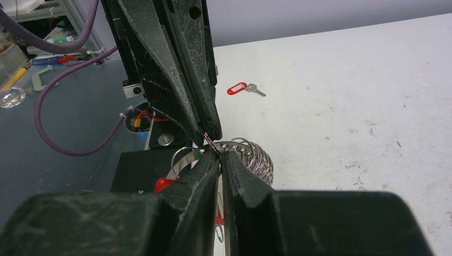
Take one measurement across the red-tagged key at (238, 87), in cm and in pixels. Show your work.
True size ≈ 4.9 cm
Edge pixels: (227, 93), (246, 84)
Apparent size = √((246 - 227)² + (93 - 84)²) = 21 px
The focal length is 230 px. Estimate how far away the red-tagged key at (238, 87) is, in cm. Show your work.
Distance = focal length × true size / apparent size = 230 × 4.9 / 21 = 53.7 cm
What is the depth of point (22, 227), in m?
0.031
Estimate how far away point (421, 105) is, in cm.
42.0
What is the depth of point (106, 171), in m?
0.416
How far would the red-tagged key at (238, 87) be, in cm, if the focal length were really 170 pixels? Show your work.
Distance = focal length × true size / apparent size = 170 × 4.9 / 21 = 39.7 cm
